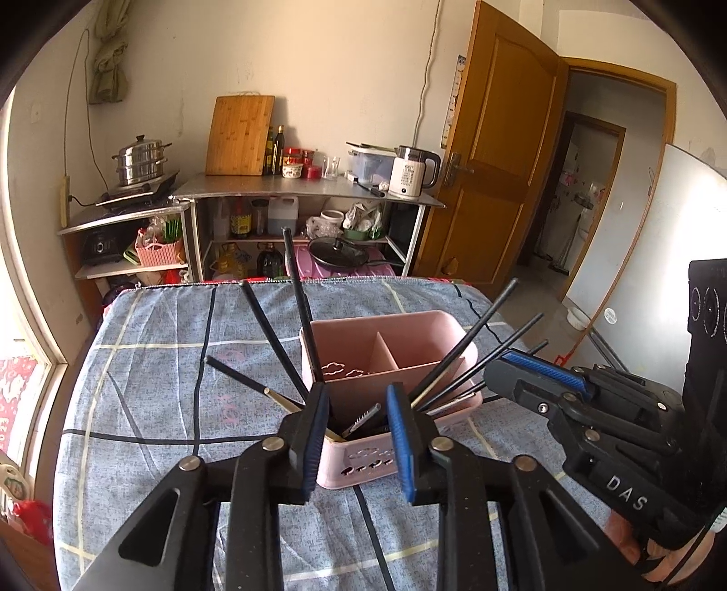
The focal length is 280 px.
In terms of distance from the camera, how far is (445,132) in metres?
1.372

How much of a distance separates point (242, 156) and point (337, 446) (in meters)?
1.429

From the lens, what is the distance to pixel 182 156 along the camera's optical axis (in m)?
1.064

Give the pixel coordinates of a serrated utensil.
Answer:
[361,418]

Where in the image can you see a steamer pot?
(136, 159)

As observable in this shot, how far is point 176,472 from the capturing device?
0.197ft

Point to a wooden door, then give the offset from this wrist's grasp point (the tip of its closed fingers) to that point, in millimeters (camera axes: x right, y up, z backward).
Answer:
(495, 173), offset (745, 832, -1124)

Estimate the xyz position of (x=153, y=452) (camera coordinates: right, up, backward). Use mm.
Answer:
(-226, -146, -216)

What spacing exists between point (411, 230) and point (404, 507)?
1.267 m

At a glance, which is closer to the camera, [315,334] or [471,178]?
[315,334]

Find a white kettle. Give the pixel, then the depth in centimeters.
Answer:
[411,173], 107.3 centimeters

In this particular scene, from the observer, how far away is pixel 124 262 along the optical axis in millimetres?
929

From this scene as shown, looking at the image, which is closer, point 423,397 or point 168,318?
point 423,397

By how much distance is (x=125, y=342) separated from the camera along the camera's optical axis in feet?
1.043

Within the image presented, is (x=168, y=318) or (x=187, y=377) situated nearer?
(x=187, y=377)

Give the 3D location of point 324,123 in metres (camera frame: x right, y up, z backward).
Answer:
(-0.188, 1.027, -1.203)

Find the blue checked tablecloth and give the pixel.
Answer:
(150, 346)

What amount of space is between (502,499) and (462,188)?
4.923ft

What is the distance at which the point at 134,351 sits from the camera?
0.312m

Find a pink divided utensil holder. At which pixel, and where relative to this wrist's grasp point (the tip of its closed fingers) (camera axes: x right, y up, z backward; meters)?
(409, 332), offset (0.047, 0.021, -0.135)

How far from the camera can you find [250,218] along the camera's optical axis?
4.267ft

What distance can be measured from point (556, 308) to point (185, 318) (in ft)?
9.484

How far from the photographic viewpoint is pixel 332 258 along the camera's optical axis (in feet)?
4.242
